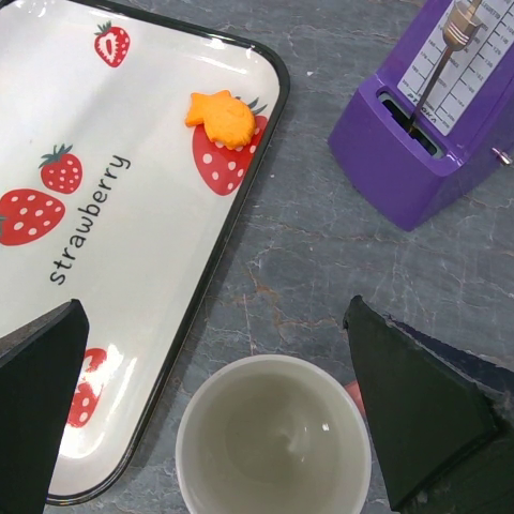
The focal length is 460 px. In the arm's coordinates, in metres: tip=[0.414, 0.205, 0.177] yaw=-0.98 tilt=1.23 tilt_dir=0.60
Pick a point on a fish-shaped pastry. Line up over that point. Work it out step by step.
Fish-shaped pastry: pixel (221, 111)
Spot straight below the gripper: (229, 368)
Error right in the picture ≈ -0.004 m
Error up in the picture ≈ 0.182 m
Picture right, in the arm's axes = (cos(yaw), sin(yaw)) = (cos(-0.98), sin(-0.98)) = (0.557, -0.830)
Picture up, in the arm's axes = (-sin(yaw), cos(yaw)) = (0.830, 0.557)
Move = error right × picture right + error up × picture up = -0.004 × (0.557, -0.830) + 0.182 × (0.830, 0.557) = (0.149, 0.105) m
New position = tip + move = (0.414, 0.205) + (0.149, 0.105) = (0.563, 0.310) m
Distance to move = √(0.149² + 0.105²) = 0.182 m
Lined up to begin with (within 0.02 m)? 0.182 ≥ 0.02, so no
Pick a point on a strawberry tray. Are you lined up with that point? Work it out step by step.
Strawberry tray: pixel (54, 197)
Spot straight below the gripper: (229, 368)
Error right in the picture ≈ -0.131 m
Error up in the picture ≈ 0.125 m
Picture right, in the arm's axes = (cos(yaw), sin(yaw)) = (cos(-0.98), sin(-0.98)) = (0.557, -0.830)
Picture up, in the arm's axes = (-sin(yaw), cos(yaw)) = (0.830, 0.557)
Move = error right × picture right + error up × picture up = -0.131 × (0.557, -0.830) + 0.125 × (0.830, 0.557) = (0.031, 0.178) m
New position = tip + move = (0.414, 0.205) + (0.031, 0.178) = (0.445, 0.383) m
Distance to move = √(0.031² + 0.178²) = 0.181 m
Lined up (within 0.02 m)? 0.181 ≥ 0.02, so no
